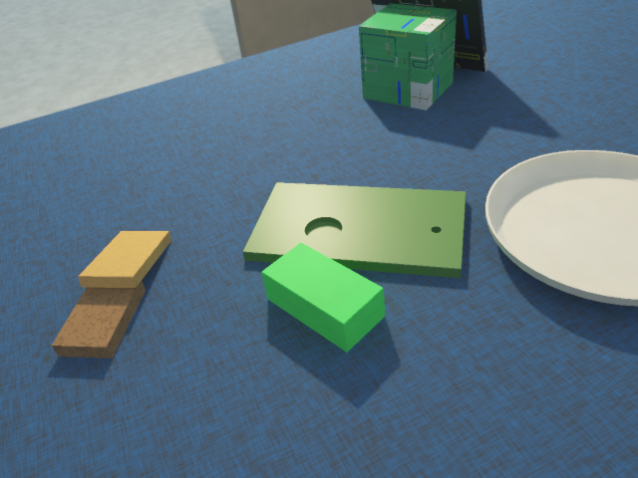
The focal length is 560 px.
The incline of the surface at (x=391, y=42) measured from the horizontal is 90°.
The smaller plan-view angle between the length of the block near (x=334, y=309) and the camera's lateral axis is 43°.
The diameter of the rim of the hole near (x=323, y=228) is 1.3 in.
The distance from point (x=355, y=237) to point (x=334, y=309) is 4.1 in.
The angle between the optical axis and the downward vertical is 50°.
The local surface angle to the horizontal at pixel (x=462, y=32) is 65°.
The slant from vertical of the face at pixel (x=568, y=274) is 90°.
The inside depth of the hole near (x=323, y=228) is 0.2 in.
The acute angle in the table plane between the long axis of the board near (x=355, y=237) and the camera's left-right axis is 13°.
